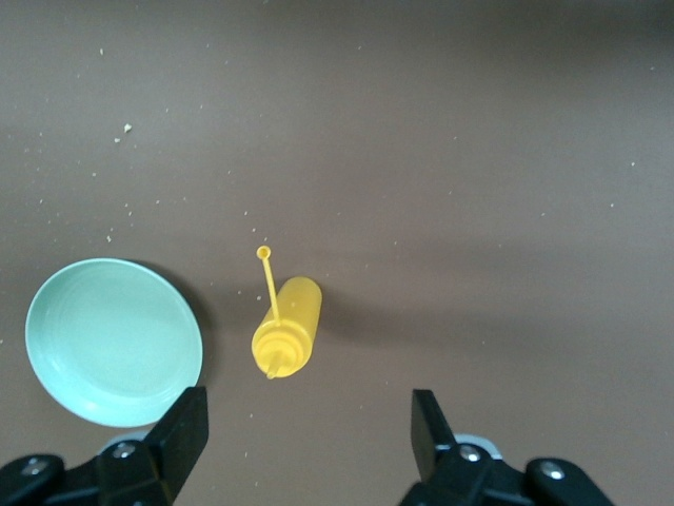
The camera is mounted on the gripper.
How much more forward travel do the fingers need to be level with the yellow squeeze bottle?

about 14.9 centimeters

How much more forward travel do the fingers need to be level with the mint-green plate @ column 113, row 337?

about 30.0 centimeters

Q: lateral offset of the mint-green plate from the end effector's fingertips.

left: 24.8 centimeters

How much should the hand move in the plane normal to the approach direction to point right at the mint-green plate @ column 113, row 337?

left: 24.8 centimeters; down: 7.1 centimeters

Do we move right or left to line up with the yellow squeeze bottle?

left

